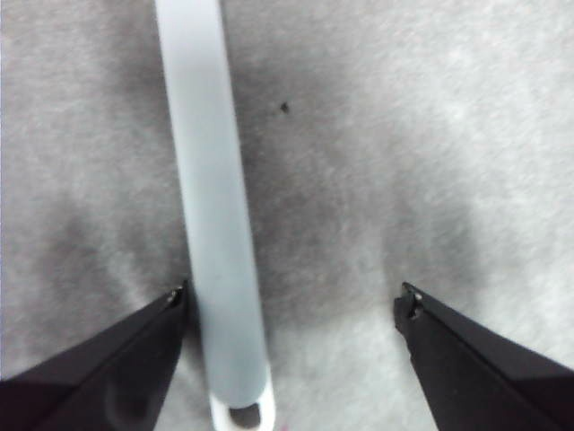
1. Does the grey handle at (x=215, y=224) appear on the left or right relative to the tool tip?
left
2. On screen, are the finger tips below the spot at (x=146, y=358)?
no
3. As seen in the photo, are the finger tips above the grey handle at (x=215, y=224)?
no
